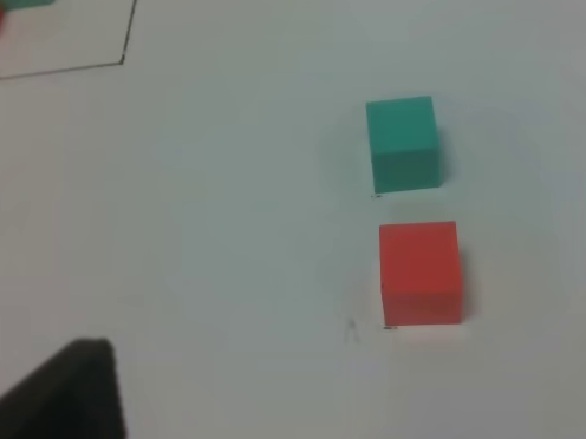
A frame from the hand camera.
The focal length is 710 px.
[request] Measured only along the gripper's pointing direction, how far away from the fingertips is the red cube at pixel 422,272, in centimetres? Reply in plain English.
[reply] Only counting the approach direction, the red cube at pixel 422,272 is forward of the fingertip plane by 20.2 cm.
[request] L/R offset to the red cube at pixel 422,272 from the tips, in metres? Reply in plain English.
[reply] The sideways correction needed to align the end effector with the red cube at pixel 422,272 is 0.040 m right.
